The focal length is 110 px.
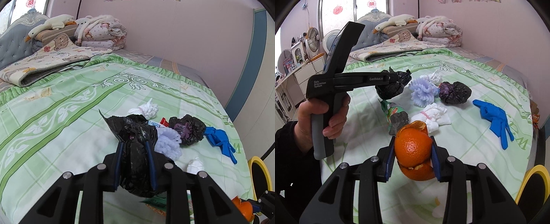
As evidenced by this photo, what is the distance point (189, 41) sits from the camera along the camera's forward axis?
1.212 metres

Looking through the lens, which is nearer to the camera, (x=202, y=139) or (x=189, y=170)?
(x=189, y=170)

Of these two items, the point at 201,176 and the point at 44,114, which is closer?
the point at 201,176

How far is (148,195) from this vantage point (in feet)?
0.286

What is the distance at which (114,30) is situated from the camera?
1.098 meters

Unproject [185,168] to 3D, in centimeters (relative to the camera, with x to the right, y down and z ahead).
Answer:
(9.3, 10.8, 18.6)

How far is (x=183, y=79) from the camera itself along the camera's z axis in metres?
0.723

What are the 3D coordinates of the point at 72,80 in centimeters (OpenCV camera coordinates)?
(-26.5, -13.4, 40.1)

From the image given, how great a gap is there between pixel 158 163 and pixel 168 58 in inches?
65.16

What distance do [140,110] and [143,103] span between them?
9.6cm

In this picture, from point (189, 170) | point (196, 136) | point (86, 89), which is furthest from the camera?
point (86, 89)

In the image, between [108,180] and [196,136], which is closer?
[108,180]

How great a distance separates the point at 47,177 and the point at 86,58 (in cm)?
74.4

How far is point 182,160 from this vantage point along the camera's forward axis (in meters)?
0.201

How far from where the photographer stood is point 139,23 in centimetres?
130.3

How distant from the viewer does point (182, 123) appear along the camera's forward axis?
0.733ft

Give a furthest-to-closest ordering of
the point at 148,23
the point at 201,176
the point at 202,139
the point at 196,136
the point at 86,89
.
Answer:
1. the point at 148,23
2. the point at 86,89
3. the point at 202,139
4. the point at 196,136
5. the point at 201,176

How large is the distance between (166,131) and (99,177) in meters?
0.135

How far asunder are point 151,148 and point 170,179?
40mm

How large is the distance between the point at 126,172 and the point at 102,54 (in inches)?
36.63

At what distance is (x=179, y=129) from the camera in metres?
0.217

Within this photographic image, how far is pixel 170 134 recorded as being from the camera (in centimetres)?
17.8

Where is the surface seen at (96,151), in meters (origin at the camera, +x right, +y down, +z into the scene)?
(-0.073, 0.069, 0.183)
